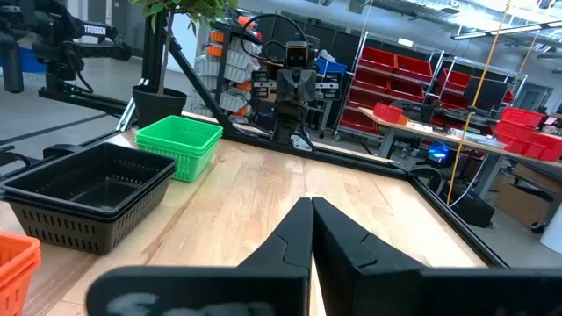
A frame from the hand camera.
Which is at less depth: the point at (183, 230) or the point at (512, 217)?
Between the point at (183, 230) and the point at (512, 217), the one closer to the camera is the point at (183, 230).
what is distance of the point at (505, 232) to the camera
The point at (505, 232) sits 2.637 m from the camera.
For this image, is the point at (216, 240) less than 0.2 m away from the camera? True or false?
False.
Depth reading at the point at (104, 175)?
The distance from the camera to the point at (104, 175) is 0.412 m.
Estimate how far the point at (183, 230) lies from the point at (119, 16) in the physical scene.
Straight-line distance, the point at (119, 16) to the point at (183, 230): 4.305 m.
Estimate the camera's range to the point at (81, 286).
The point at (81, 286) sits 0.258 m from the camera.
